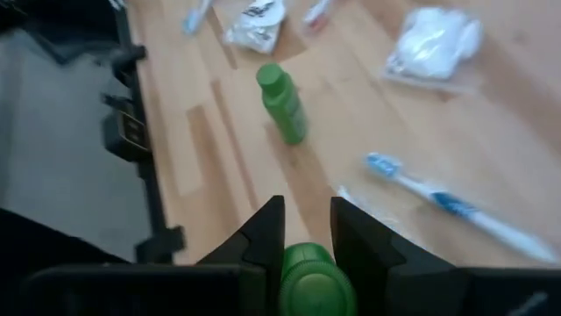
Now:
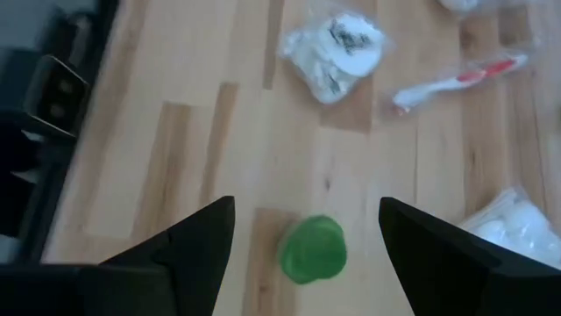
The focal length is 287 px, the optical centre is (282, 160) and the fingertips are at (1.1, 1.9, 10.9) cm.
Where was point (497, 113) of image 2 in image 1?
out of view
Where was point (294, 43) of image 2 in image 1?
[232, 33]
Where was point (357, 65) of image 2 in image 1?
[271, 18]
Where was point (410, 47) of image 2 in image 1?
out of view
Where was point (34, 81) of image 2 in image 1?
[119, 123]
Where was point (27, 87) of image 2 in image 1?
[117, 127]
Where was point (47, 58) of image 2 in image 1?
[119, 112]
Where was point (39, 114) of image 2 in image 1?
[128, 138]
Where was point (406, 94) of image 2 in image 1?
[312, 11]
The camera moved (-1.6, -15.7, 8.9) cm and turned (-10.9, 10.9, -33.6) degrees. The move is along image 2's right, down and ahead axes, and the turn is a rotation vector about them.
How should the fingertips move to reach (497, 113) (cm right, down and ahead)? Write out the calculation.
Match in image 1: out of view, so can't triangulate
Depth ≈ 26.7 cm
Right of the camera ≈ 20.3 cm
Down from the camera ≈ -4.4 cm
Offset = (right, down, depth) - fingertips = (20.3, -4.4, 26.7) - (1.1, 1.9, 10.9) = (19.2, -6.3, 15.8) cm
Would the fingertips close on that exact spot? no
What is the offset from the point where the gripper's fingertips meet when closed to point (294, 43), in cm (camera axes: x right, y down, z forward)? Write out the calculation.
Match in image 1: (232, 33)
Lens distortion: small
Without the rotation = (232, 33) rotated by (10.9, -10.9, 33.6) degrees = (277, -66)
Shift in y = -66 - 43 = -109 px
Pixels from centre = -66 - 160 = -226 px
Depth = (focal length × move down - pixels from centre × move ahead) / shift = (287 × (-15.7) - (-226) × 8.9) / (-109) = (-4505.9 - (-2011.4)) / (-109) = -2494.5 / (-109) = 22.9 cm
Right of the camera = (x - centre x) × depth / focal length = (294 - 282) × 22.9 / 287 = 1.0 cm
Down from the camera = (y - centre y) × depth / focal length = (43 - 160) × 22.9 / 287 = -9.3 cm
Offset = (right, down, depth) - fingertips = (1.0, -9.3, 22.9) - (1.1, 1.9, 10.9) = (-0.1, -11.2, 12.0) cm
Would the fingertips close on that exact spot? no
